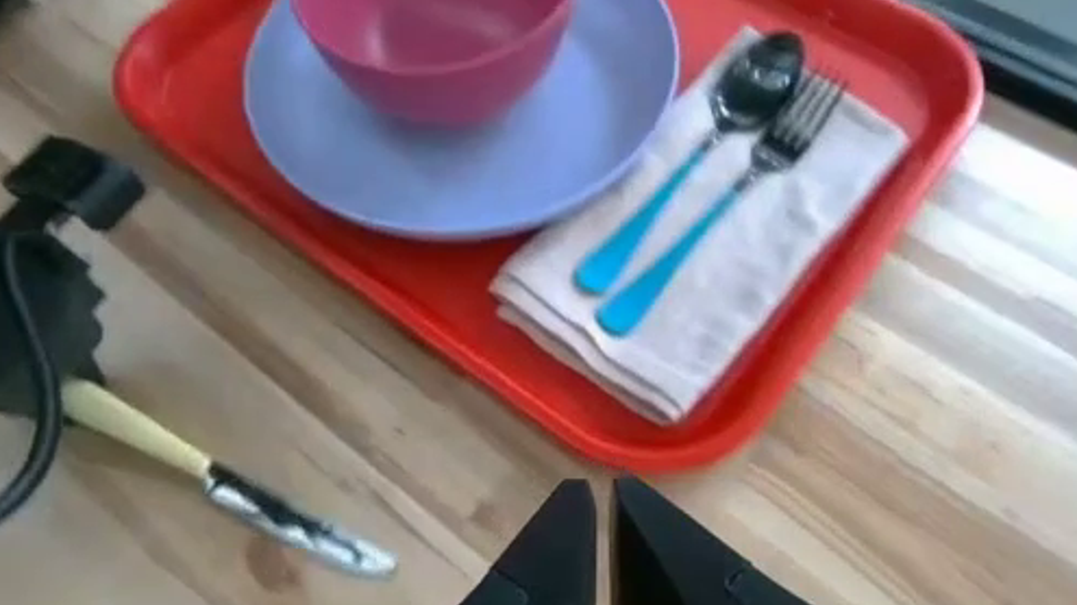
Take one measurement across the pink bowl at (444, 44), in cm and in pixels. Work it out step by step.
Physical size ≈ 11.2 cm
Opposite edges: (327, 59), (551, 59)
Apparent size = 551 - 327 = 224 px
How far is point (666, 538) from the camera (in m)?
0.081
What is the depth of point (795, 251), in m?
0.374
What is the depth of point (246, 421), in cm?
35.8
